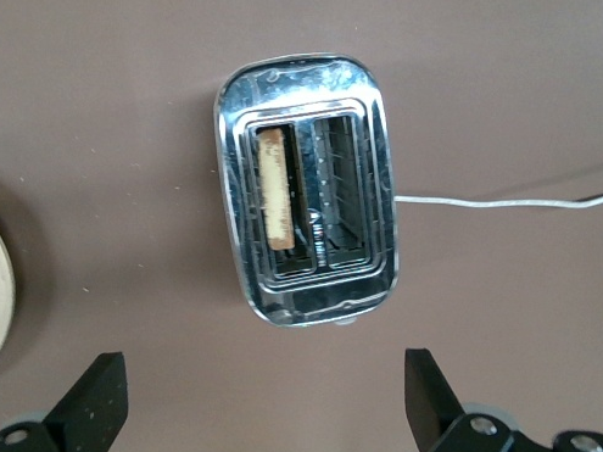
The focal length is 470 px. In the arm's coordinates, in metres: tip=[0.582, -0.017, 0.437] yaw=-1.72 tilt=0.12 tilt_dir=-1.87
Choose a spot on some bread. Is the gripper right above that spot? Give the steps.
Bread: at (274, 205)
Spot straight below the gripper: (248, 215)
Offset right in the picture ~ 0.024 m
Offset up in the picture ~ 0.008 m
Picture right, in the arm's axes = (cos(yaw), sin(yaw)) = (cos(-1.72), sin(-1.72)) = (-0.149, -0.989)
Picture up, in the arm's axes = (-sin(yaw), cos(yaw)) = (0.989, -0.149)
Move = offset right * picture right + offset up * picture up = 0.024 * (-0.149, -0.989) + 0.008 * (0.989, -0.149) = (0.004, -0.025) m
Goal = tip + move = (0.582, -0.017) + (0.004, -0.025) = (0.586, -0.042) m
Distance to move = sqrt(0.004**2 + (-0.025)**2) = 0.025 m
Lined up (within 0.02 m)? 0.025 >= 0.02, so no
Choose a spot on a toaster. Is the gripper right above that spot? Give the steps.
Toaster: at (307, 190)
Spot straight below the gripper: (248, 215)
Offset right in the picture ~ 0.053 m
Offset up in the picture ~ 0.021 m
Picture right, in the arm's axes = (cos(yaw), sin(yaw)) = (cos(-1.72), sin(-1.72)) = (-0.149, -0.989)
Picture up, in the arm's axes = (-sin(yaw), cos(yaw)) = (0.989, -0.149)
Move = offset right * picture right + offset up * picture up = 0.053 * (-0.149, -0.989) + 0.021 * (0.989, -0.149) = (0.013, -0.056) m
Goal = tip + move = (0.582, -0.017) + (0.013, -0.056) = (0.595, -0.073) m
Distance to move = sqrt(0.013**2 + (-0.056)**2) = 0.057 m
Lined up (within 0.02 m)? 0.057 >= 0.02, so no
